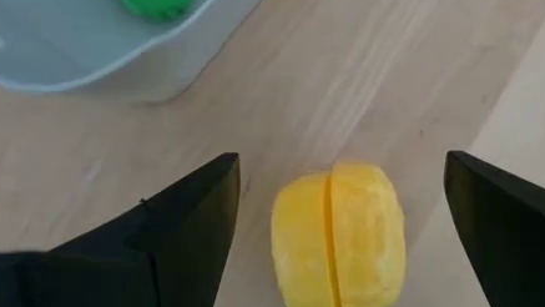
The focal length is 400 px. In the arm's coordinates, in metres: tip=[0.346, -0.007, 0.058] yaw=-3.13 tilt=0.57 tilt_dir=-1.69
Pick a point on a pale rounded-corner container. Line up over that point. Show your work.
Pale rounded-corner container: pixel (5, 4)
Going straight down, the gripper lands at: (325, 171)
Offset right in the picture: about -0.131 m
Offset up in the picture: about 0.070 m
Picture right, in the arm's axes = (cos(yaw), sin(yaw)) = (cos(-3.13), sin(-3.13)) = (-1.000, -0.012)
Picture up, in the arm's axes = (-sin(yaw), cos(yaw)) = (0.012, -1.000)
Move = offset right * picture right + offset up * picture up = -0.131 * (-1.000, -0.012) + 0.070 * (0.012, -1.000) = (0.132, -0.068) m
Goal = tip + move = (0.346, -0.007) + (0.132, -0.068) = (0.478, -0.075) m
Distance to move = sqrt(0.132^2 + (-0.068)^2) = 0.148 m
Already lined up (within 0.02 m)? 0.148 >= 0.02, so no
